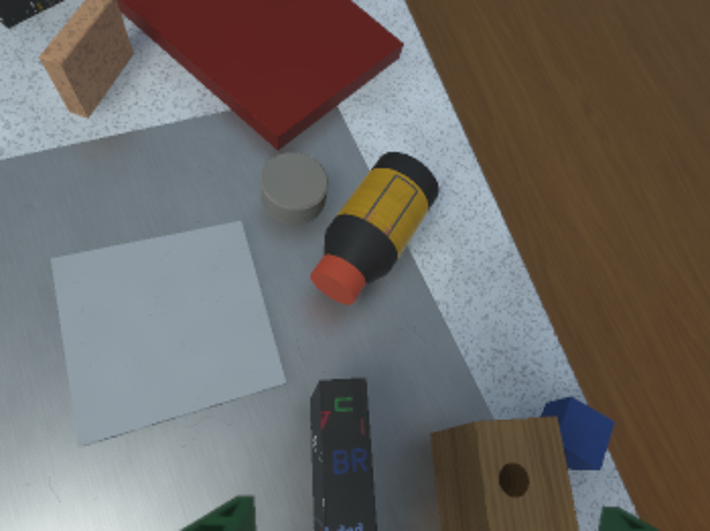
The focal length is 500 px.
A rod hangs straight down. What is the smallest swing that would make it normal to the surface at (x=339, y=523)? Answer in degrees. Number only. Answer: 0
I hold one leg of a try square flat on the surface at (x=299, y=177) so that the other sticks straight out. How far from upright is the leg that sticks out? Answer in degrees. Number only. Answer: 0
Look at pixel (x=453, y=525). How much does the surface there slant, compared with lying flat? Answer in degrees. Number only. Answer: 90
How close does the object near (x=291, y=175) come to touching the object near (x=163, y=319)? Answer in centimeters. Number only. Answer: 1.7
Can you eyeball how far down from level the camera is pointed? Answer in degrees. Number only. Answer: 66
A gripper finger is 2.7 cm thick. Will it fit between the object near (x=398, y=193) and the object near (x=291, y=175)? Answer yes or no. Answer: No
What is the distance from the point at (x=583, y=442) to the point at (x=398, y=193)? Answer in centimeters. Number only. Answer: 17.6
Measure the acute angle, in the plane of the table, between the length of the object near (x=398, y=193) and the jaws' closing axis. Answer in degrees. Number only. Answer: 62
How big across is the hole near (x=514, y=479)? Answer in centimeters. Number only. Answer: 1.4
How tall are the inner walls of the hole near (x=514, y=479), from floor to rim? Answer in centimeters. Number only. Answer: 1.8
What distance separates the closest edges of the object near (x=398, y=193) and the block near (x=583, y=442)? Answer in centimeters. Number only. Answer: 12.7
